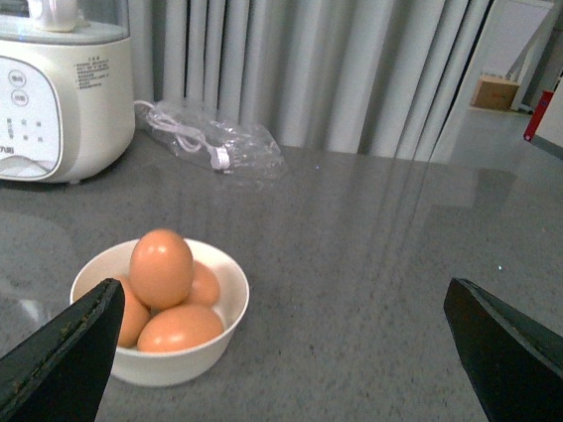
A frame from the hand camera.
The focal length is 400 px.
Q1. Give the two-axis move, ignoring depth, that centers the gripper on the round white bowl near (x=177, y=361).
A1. left: 1.9 inches / down: 4.9 inches

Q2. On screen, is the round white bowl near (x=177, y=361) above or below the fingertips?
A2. below

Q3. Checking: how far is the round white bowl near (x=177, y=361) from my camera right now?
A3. 9.0 inches

